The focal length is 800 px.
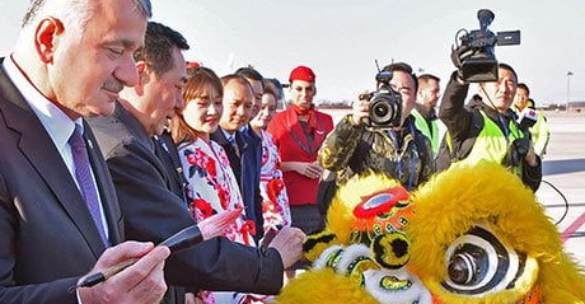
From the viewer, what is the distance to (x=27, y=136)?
1.76 metres

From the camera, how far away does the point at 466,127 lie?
4902 mm

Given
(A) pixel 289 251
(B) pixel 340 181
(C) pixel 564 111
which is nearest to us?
(A) pixel 289 251

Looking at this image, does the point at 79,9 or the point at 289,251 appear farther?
the point at 289,251

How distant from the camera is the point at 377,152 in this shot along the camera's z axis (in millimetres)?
4761

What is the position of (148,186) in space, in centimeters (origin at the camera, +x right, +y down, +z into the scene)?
(-41, 10, 226)

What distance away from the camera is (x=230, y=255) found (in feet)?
7.39

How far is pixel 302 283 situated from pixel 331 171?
2870 mm

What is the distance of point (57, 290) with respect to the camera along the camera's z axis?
1.53 meters

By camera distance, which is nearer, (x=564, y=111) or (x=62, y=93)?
(x=62, y=93)

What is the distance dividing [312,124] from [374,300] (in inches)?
178

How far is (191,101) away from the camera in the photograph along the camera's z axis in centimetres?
360

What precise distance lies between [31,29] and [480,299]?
4.05ft

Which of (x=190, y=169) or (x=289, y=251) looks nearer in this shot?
(x=289, y=251)

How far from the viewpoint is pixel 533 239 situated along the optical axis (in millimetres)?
1930

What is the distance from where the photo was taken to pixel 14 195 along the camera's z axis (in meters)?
1.66

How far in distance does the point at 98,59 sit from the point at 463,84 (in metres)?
2.60

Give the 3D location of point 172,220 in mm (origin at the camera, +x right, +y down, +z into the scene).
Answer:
(-347, 199, 2288)

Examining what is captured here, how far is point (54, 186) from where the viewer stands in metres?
1.74

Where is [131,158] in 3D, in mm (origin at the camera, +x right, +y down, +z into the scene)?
(-464, 19, 2273)

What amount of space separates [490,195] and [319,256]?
439 millimetres

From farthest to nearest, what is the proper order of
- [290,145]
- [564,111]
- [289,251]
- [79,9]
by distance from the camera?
[564,111] > [290,145] > [289,251] > [79,9]

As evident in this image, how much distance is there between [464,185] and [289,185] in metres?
4.21
